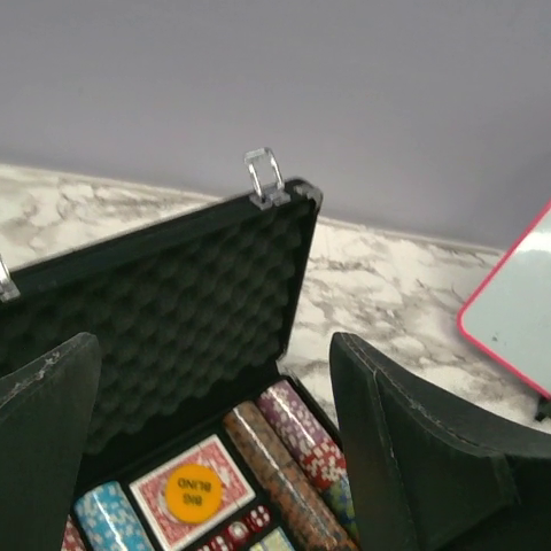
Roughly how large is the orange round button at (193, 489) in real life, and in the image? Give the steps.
Physical size ≈ 4.7 cm
Endpoints: (193, 464), (193, 522)
Size in pixels = 522 − 464 = 58 px
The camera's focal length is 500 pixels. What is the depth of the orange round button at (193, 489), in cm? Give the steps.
Distance = focal length × physical size / size in pixels = 500 × 4.7 / 58 = 40.5 cm
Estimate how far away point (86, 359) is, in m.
0.132
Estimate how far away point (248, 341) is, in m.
0.472
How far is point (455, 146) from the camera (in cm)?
64.1
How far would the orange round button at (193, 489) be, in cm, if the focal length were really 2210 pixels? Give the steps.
Distance = focal length × physical size / size in pixels = 2210 × 4.7 / 58 = 179.1 cm
